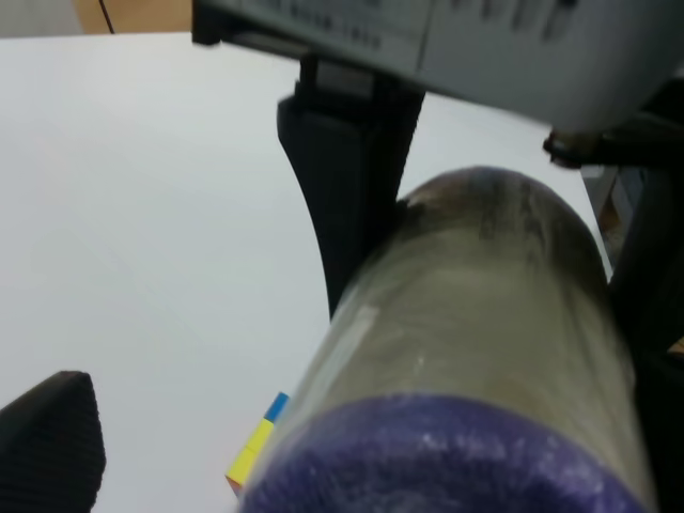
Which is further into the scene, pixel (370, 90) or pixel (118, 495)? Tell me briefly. Pixel (118, 495) is the farther one.
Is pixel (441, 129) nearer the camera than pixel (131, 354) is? No
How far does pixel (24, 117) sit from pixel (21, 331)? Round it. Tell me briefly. Straight line: 10 inches.
